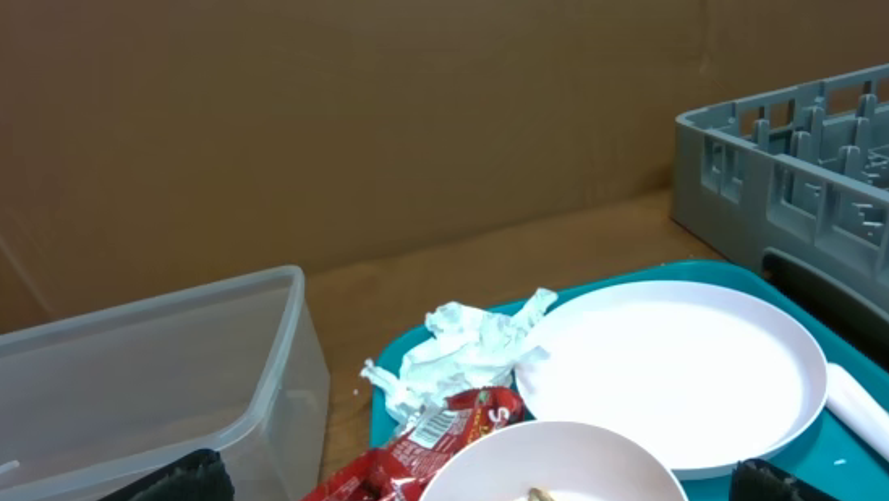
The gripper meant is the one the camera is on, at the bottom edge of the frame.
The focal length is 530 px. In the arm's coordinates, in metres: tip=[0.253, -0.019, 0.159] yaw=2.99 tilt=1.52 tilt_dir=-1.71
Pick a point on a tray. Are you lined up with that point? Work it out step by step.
Tray: at (826, 456)
Where the gripper would land if lowered vertically: below the image
Error right in the image ≈ 0.153 m
Error up in the image ≈ 0.130 m
Image right, in the arm's axes = (cos(yaw), sin(yaw)) = (cos(2.99), sin(2.99)) = (-0.989, 0.151)
Image up, in the arm's axes = (-sin(yaw), cos(yaw)) = (-0.151, -0.989)
Move = error right × image right + error up × image up = 0.153 × (-0.989, 0.151) + 0.130 × (-0.151, -0.989) = (-0.171, -0.105) m
Goal = tip + move = (0.253, -0.019) + (-0.171, -0.105) = (0.082, -0.124) m
Length of the move = √((-0.171)² + (-0.105)²) = 0.201 m
Lined up (within 0.02 m)? 0.201 ≥ 0.02, so no
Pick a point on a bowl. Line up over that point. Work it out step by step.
Bowl: at (614, 487)
Where the gripper would land if lowered vertically: below the image
Error right in the image ≈ 0.040 m
Error up in the image ≈ 0.110 m
Image right, in the arm's axes = (cos(yaw), sin(yaw)) = (cos(2.99), sin(2.99)) = (-0.989, 0.151)
Image up, in the arm's axes = (-sin(yaw), cos(yaw)) = (-0.151, -0.989)
Move = error right × image right + error up × image up = 0.040 × (-0.989, 0.151) + 0.110 × (-0.151, -0.989) = (-0.056, -0.103) m
Goal = tip + move = (0.253, -0.019) + (-0.056, -0.103) = (0.197, -0.122) m
Length of the move = √((-0.056)² + (-0.103)²) = 0.117 m
Lined up already (within 0.02 m)? 0.117 ≥ 0.02, so no
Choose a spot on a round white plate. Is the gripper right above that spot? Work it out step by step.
Round white plate: at (682, 365)
Where the gripper would land if lowered vertically: below the image
Error right in the image ≈ 0.106 m
Error up in the image ≈ 0.214 m
Image right, in the arm's axes = (cos(yaw), sin(yaw)) = (cos(2.99), sin(2.99)) = (-0.989, 0.151)
Image up, in the arm's axes = (-sin(yaw), cos(yaw)) = (-0.151, -0.989)
Move = error right × image right + error up × image up = 0.106 × (-0.989, 0.151) + 0.214 × (-0.151, -0.989) = (-0.137, -0.196) m
Goal = tip + move = (0.253, -0.019) + (-0.137, -0.196) = (0.116, -0.215) m
Length of the move = √((-0.137)² + (-0.196)²) = 0.239 m
Lined up (within 0.02 m)? 0.239 ≥ 0.02, so no
